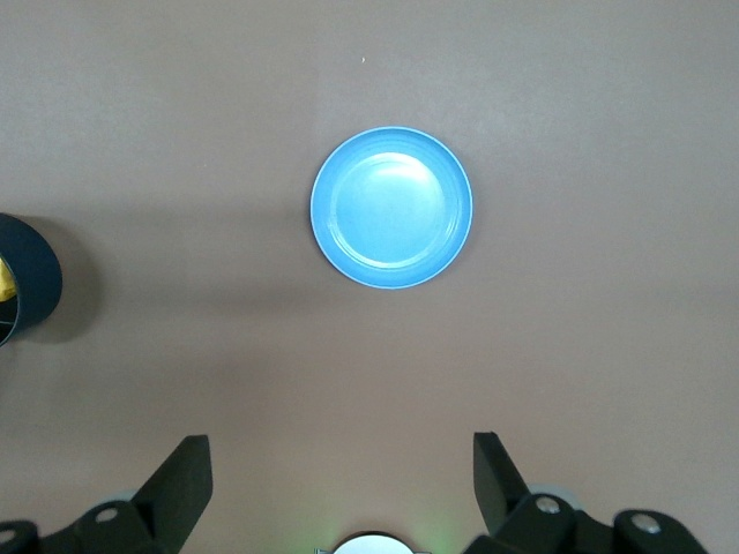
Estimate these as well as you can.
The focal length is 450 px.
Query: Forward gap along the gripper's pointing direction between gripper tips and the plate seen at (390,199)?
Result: Around 16.2 inches to go.
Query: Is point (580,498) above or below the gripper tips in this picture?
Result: Point (580,498) appears below the gripper tips in the picture.
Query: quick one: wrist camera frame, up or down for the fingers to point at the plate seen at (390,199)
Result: Up from the camera's view.
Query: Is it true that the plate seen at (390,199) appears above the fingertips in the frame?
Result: Yes.
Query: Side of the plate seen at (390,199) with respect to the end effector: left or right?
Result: Hmm, right.
